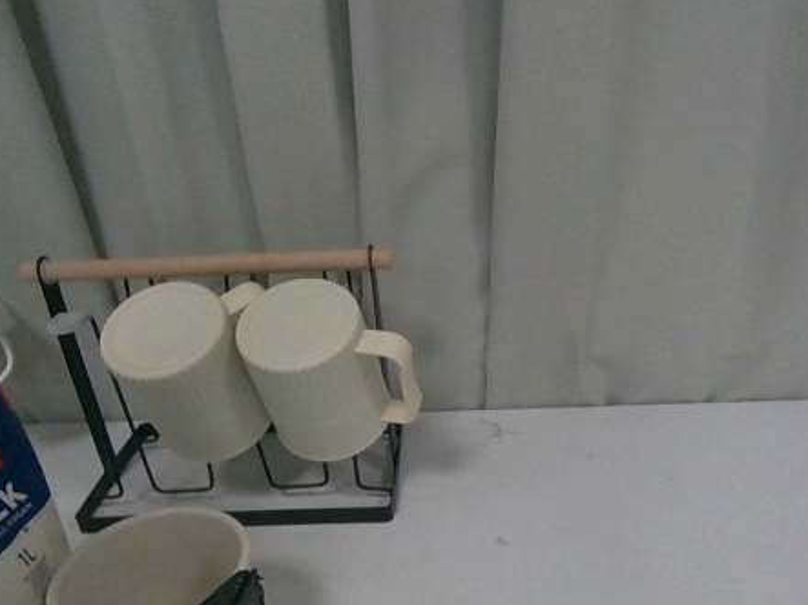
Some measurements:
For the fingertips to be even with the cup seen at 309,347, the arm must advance 30.3 cm.
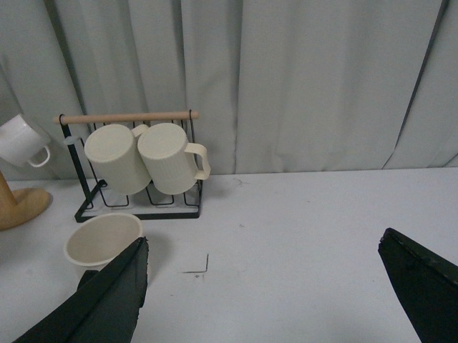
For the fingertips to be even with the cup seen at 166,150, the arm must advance 30.1 cm.
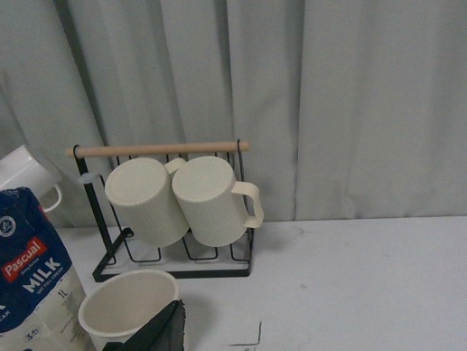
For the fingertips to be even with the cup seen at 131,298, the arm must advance 22.8 cm.
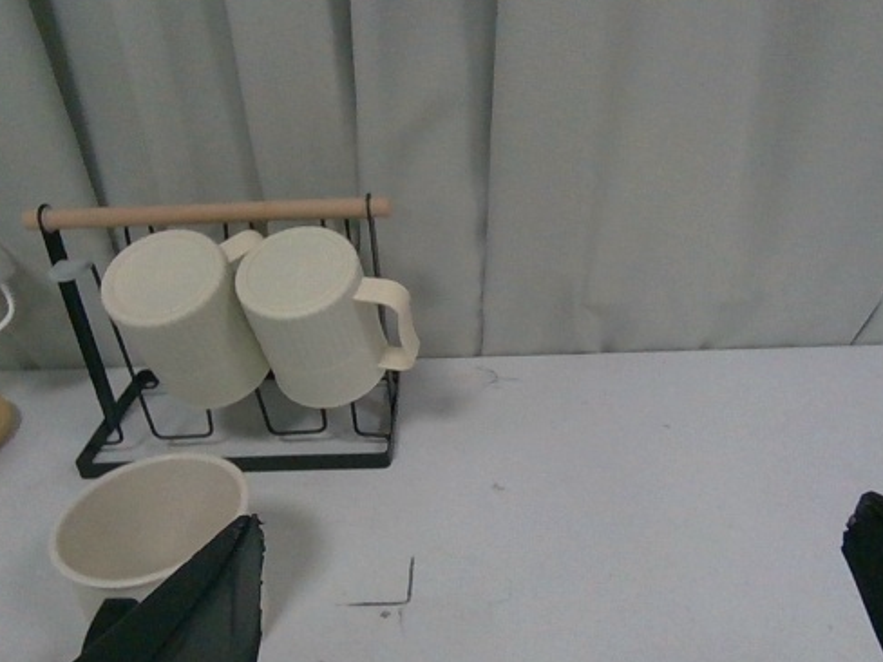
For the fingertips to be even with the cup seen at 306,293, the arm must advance 30.3 cm.
